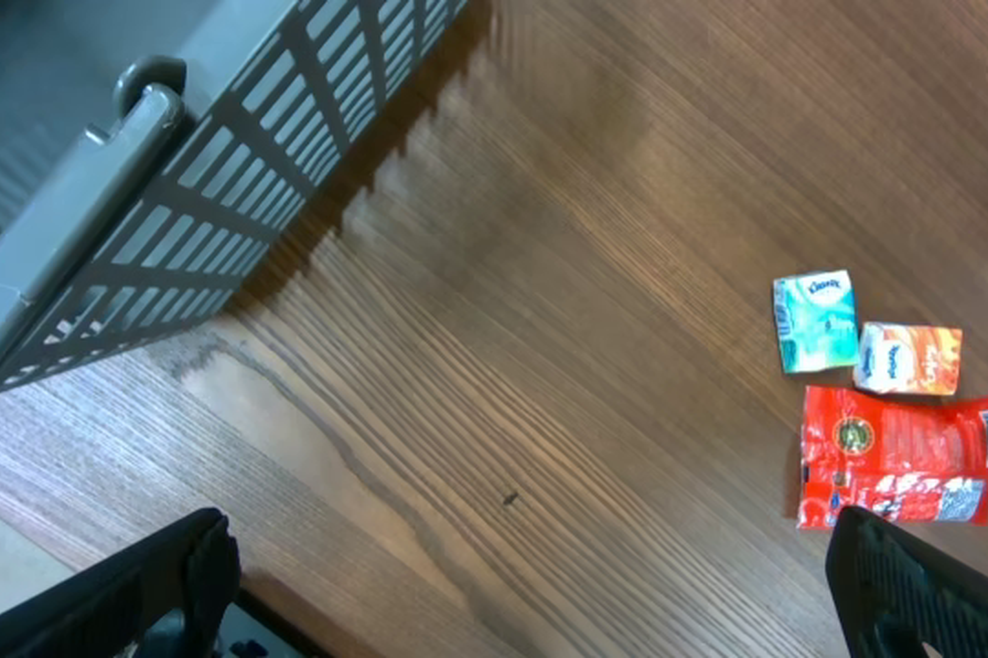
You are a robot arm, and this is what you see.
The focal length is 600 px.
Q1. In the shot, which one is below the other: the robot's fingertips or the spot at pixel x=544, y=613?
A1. the spot at pixel x=544, y=613

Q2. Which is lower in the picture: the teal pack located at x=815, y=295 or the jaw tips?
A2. the jaw tips

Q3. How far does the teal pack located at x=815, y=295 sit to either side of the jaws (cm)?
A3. 20.8 cm to the right

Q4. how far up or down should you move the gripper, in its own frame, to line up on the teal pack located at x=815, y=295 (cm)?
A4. 9.6 cm down

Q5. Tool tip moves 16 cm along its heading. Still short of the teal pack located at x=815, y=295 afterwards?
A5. yes

